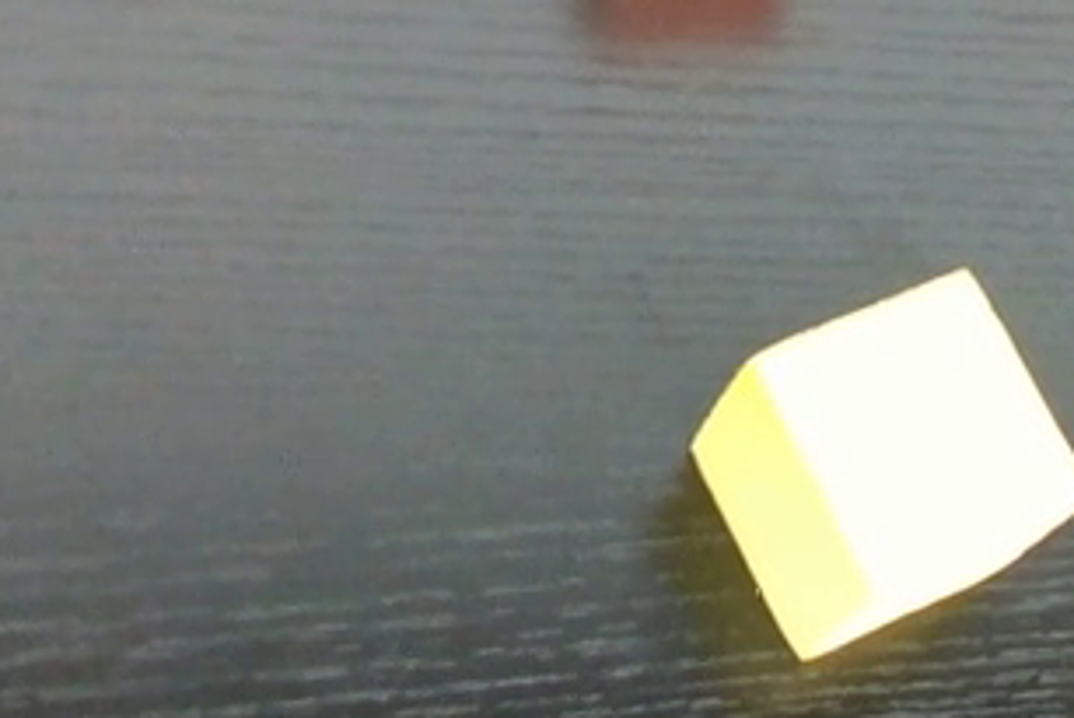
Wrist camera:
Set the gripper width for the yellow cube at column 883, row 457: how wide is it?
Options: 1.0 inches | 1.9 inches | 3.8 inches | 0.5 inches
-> 1.9 inches
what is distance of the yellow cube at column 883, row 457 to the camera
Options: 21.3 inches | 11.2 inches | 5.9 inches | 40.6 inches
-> 11.2 inches
